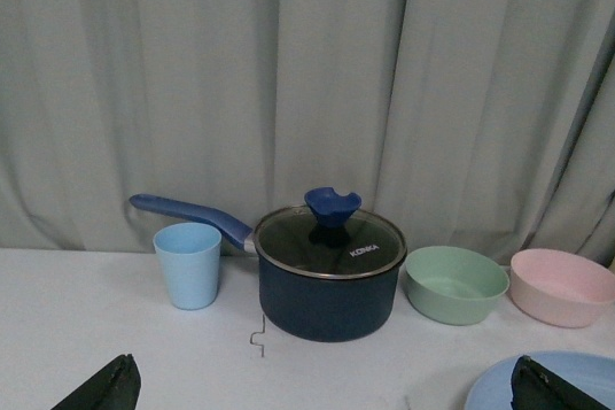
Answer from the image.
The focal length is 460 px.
What gripper opening do I need for the green bowl at (453,285)?
=> Approx. 0.117 metres.
Between the small pink bowl at (570,301) and the green bowl at (453,285), which is further from where the shot was taken?
=> The green bowl.
